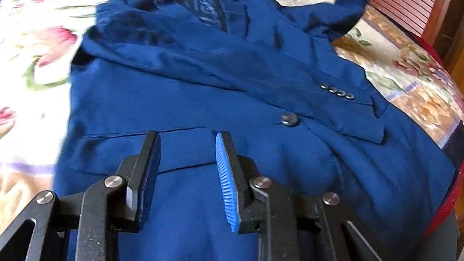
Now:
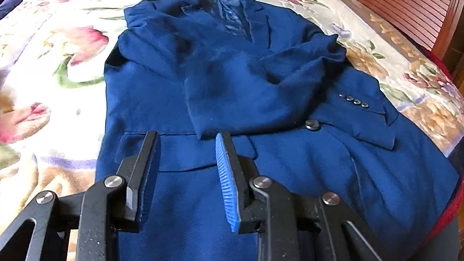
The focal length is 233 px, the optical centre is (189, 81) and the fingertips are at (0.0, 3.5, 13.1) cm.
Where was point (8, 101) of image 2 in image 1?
out of view
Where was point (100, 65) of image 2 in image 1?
[66, 65]
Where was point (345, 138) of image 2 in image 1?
[327, 133]
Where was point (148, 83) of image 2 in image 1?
[111, 82]
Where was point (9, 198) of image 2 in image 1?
out of view
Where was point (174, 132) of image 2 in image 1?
[135, 132]
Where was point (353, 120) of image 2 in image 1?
[336, 114]
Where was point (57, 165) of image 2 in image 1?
[19, 170]
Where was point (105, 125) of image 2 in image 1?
[66, 128]
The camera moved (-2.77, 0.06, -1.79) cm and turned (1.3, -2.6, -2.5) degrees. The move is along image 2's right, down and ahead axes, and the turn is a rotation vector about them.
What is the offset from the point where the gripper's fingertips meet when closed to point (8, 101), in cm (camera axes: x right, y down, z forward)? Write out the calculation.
In image 1: out of view, so can't triangulate
Estimated depth ≈ 24.2 cm
Right of the camera ≈ -24.3 cm
Down from the camera ≈ 2.6 cm
From the fingertips = (right, down, depth) − fingertips = (-24.3, 2.6, 24.2) − (0.0, 3.5, 13.1) = (-24.3, -0.9, 11.1) cm
Is that point where the fingertips would close? no
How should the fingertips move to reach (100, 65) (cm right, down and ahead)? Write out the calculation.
In image 1: (66, 65)
Lens distortion: too large to triangulate
Estimated depth ≈ 32.1 cm
Right of the camera ≈ -12.9 cm
Down from the camera ≈ -2.4 cm
From the fingertips = (right, down, depth) − fingertips = (-12.9, -2.4, 32.1) − (0.0, 3.5, 13.1) = (-12.9, -5.9, 19.0) cm
Is that point where the fingertips would close? no
